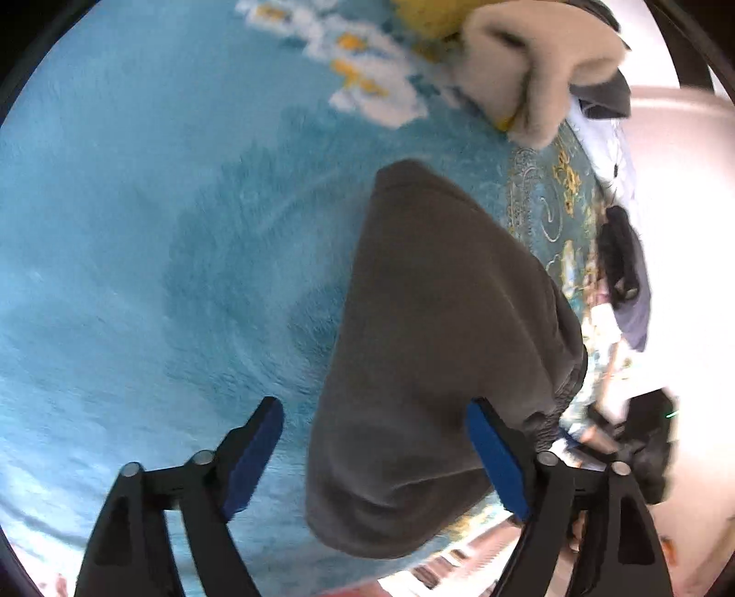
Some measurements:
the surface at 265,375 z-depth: 6.1 inches.
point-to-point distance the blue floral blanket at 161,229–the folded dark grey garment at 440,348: 6.0 inches.
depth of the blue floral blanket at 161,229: 4.3 inches.
